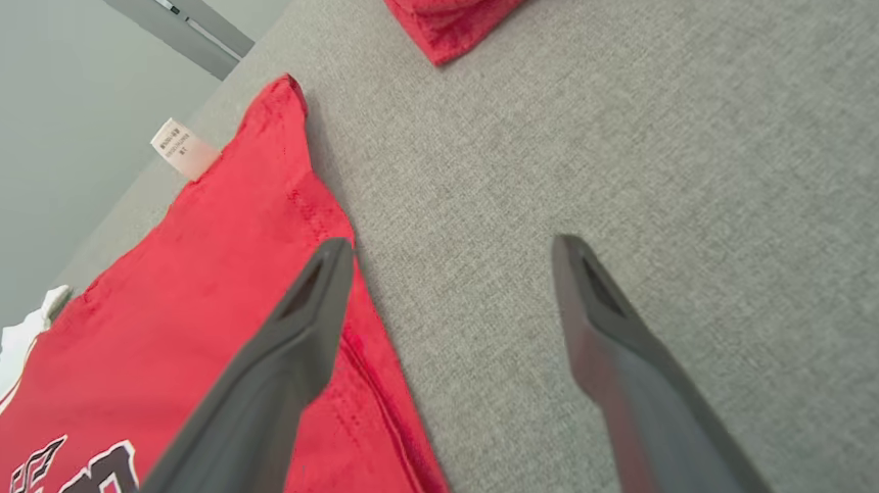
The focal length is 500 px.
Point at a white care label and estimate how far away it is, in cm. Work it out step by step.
Position in the image: (185, 152)
Edge pixels: (159, 131), (206, 168)
Apparent size = sqrt((206 - 159)^2 + (168 - 131)^2) = 60 px
True size: about 3.3 cm
Distance from the camera = focal length * true size / apparent size = 500 * 3.3 / 60 = 27.5 cm
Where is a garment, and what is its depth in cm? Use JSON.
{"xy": [144, 338], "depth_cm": 26.5}
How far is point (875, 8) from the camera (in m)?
0.12
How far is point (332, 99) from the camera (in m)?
0.26
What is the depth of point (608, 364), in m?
0.07
